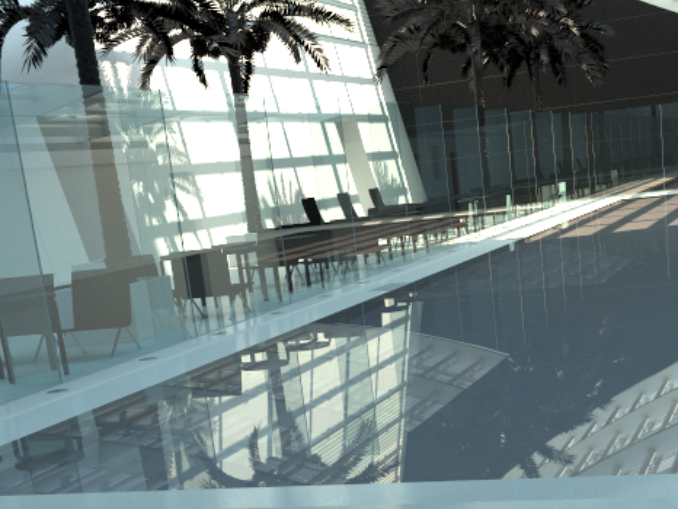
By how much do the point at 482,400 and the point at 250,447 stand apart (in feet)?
5.57

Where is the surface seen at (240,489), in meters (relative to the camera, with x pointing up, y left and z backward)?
(-1.26, 0.54, -6.85)

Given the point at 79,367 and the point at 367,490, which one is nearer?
the point at 367,490

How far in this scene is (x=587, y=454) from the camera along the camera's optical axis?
22.1 feet

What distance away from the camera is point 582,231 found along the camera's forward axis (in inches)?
1030

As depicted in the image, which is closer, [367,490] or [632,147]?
[367,490]

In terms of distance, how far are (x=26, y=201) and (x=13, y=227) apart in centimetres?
34

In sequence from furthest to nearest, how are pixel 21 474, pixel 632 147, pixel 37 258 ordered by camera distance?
pixel 632 147, pixel 37 258, pixel 21 474

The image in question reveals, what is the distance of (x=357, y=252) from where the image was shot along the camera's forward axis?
19779 millimetres

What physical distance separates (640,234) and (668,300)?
34.3 feet

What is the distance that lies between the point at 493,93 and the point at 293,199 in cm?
2783

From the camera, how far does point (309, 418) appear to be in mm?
8801

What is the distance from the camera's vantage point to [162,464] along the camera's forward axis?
7793 mm

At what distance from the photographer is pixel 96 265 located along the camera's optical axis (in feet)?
41.4

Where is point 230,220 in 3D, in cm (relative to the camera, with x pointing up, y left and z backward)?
(38, 128, -1562)

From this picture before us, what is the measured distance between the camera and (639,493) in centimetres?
572

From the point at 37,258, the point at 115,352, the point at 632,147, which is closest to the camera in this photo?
the point at 37,258

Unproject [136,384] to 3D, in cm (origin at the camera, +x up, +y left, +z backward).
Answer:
(-115, 181, -1142)

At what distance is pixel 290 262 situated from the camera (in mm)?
17238

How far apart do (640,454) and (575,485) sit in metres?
0.68

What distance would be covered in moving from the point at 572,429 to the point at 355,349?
16.0 ft

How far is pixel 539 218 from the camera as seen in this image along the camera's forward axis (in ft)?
108

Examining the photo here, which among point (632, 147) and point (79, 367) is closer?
point (79, 367)
